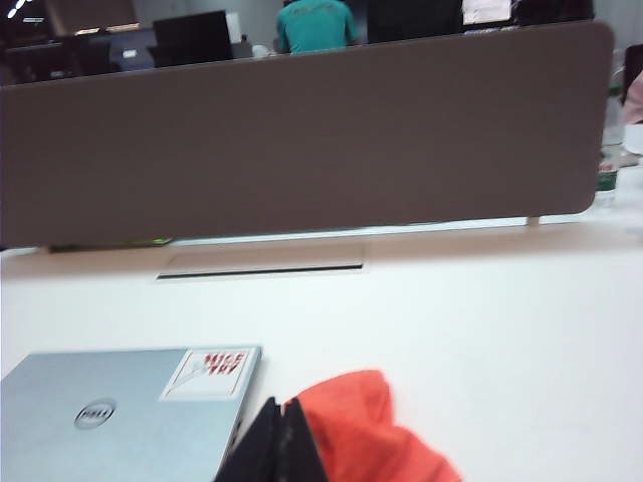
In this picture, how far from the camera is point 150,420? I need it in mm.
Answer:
481 mm
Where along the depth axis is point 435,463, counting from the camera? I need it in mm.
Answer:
408 mm
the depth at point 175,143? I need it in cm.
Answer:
84.8 cm
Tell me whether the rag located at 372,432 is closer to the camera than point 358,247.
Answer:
yes
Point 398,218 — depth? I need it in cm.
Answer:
87.7 cm
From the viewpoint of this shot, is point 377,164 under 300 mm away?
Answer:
no
